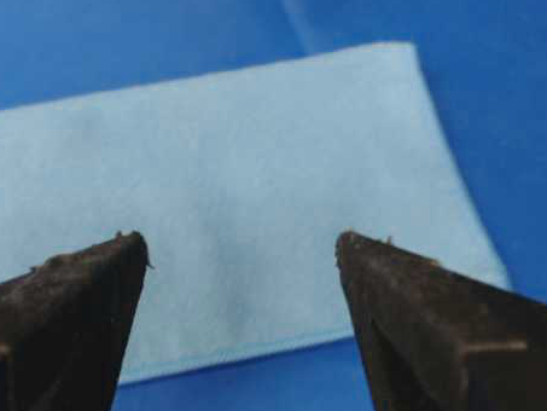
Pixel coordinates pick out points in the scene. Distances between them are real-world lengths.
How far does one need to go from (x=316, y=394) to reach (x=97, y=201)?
0.426 feet

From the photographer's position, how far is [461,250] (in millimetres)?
359

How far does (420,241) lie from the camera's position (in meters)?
0.36

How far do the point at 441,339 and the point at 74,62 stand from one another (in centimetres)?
34.9

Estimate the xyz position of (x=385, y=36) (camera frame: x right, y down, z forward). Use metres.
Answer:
(0.061, -0.091, 0.429)

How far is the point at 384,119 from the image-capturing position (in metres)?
0.40

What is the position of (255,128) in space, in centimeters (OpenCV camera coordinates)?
(-0.9, -3.8, 39.1)

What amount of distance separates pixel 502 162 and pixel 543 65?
0.07 meters

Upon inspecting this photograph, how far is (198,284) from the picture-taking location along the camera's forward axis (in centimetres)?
34.1

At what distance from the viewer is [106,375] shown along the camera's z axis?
127 millimetres

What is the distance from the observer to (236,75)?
0.41 metres

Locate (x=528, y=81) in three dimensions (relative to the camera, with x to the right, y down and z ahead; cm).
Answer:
(13.4, -6.5, 41.7)

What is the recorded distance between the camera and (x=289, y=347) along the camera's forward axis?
1.077 feet

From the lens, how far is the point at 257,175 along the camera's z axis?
0.38m

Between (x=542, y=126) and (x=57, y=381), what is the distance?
13.71 inches

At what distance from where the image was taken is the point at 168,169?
0.37 metres

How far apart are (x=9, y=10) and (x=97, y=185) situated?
13.6cm

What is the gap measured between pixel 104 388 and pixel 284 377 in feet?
0.68
